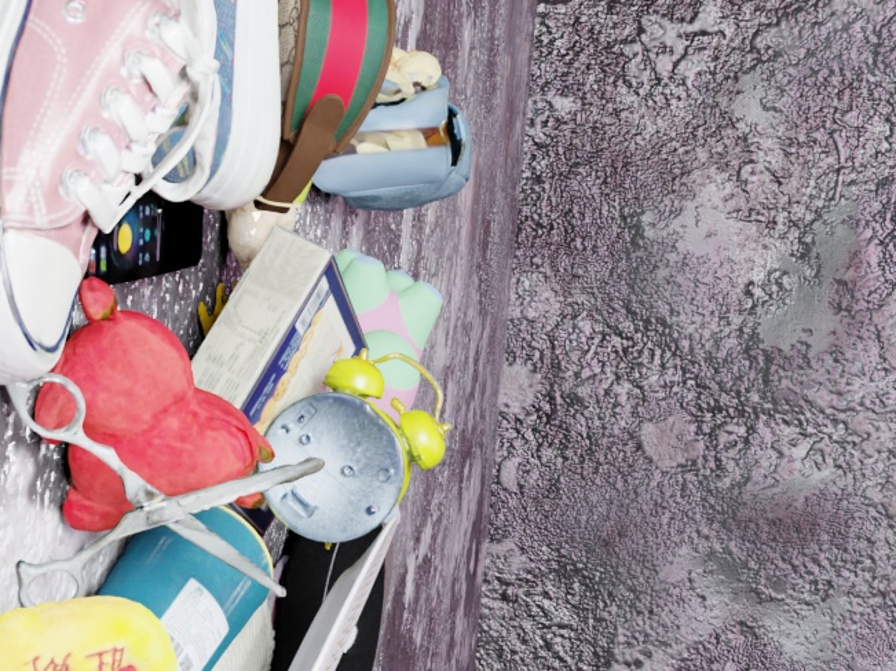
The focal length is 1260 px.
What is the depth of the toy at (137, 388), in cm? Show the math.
Edge pixels: (87, 277), (172, 494)
Real size ≈ 10.3 cm
Size in pixels = √((172 − 87)² + (494 − 277)²) = 233 px
Depth = focal length × real size ÷ size in pixels = 1260 × 10.3 ÷ 233 = 55.7 cm
